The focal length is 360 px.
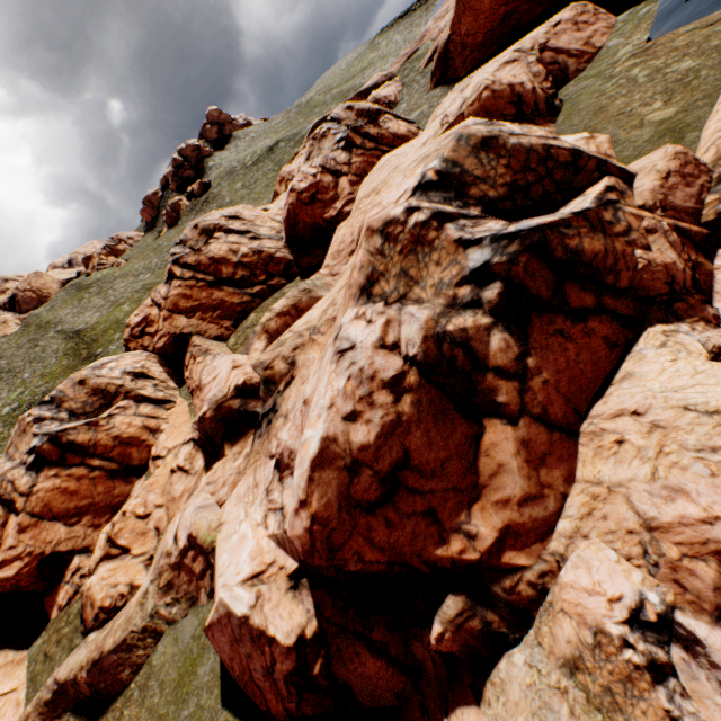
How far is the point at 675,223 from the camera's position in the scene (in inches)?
391

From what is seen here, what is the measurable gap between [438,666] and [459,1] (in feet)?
141

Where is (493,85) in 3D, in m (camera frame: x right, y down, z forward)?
(7.50, -15.47, 20.25)

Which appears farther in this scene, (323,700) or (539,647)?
(323,700)

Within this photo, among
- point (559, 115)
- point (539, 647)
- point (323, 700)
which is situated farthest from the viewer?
point (559, 115)

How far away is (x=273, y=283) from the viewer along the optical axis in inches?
1121

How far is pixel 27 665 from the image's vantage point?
18.0 m

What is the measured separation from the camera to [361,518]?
829cm

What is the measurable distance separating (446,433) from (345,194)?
2401 cm

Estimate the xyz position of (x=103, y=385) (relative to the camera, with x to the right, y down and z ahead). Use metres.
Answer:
(-17.94, 1.77, 25.12)

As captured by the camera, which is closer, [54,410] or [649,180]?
[649,180]

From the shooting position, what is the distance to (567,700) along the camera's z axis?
6.09 metres

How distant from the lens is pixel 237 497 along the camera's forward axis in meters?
15.4

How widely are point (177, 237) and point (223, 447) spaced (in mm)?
56026

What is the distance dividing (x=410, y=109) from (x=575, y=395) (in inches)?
1558

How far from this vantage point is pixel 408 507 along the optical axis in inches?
336

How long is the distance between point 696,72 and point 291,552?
26001 millimetres

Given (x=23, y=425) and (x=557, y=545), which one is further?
(x=23, y=425)

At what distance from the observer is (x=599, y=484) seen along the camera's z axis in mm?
7270

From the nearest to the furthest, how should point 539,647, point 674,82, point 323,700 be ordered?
point 539,647
point 323,700
point 674,82

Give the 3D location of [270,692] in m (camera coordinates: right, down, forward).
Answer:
(-2.47, 9.16, 9.95)

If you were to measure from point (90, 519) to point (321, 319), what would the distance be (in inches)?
735

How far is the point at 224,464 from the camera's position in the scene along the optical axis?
56.6 feet
